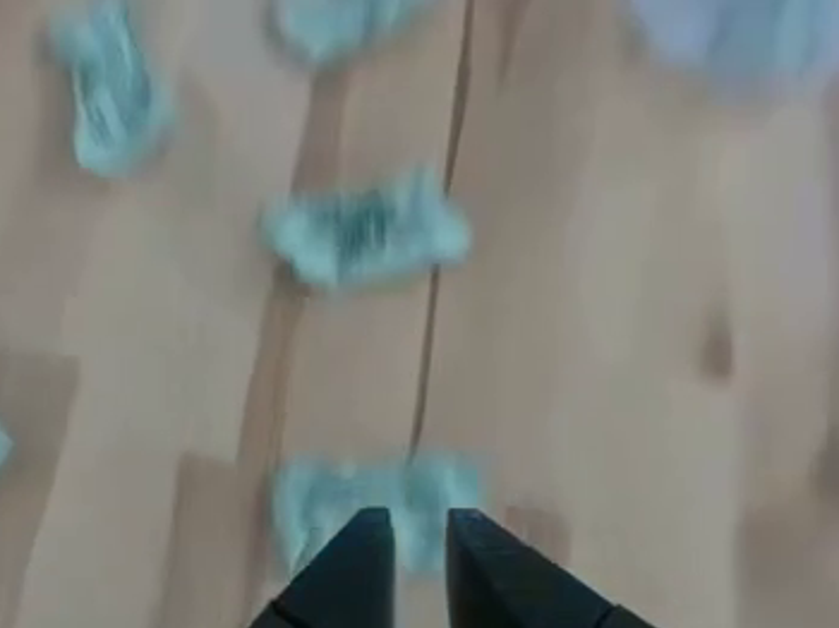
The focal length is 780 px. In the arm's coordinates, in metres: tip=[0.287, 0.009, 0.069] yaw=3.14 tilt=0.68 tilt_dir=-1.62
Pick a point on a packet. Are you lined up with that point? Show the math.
Packet: pixel (322, 509)
Going straight down, the gripper lands at: (392, 603)
Offset right in the image ≈ -0.018 m
Offset up in the image ≈ 0.023 m
Image right, in the arm's axes = (cos(yaw), sin(yaw)) = (cos(3.14), sin(3.14)) = (-1.000, 0.002)
Image up, in the arm's axes = (-sin(yaw), cos(yaw)) = (-0.002, -1.000)
Move = offset right × image right + offset up × image up = -0.018 × (-1.000, 0.002) + 0.023 × (-0.002, -1.000) = (0.018, -0.023) m
Goal = tip + move = (0.287, 0.009) + (0.018, -0.023) = (0.305, -0.014) m
Distance to move = √(0.018² + (-0.023)²) = 0.029 m
Lined up (within 0.02 m)? 0.029 ≥ 0.02, so no
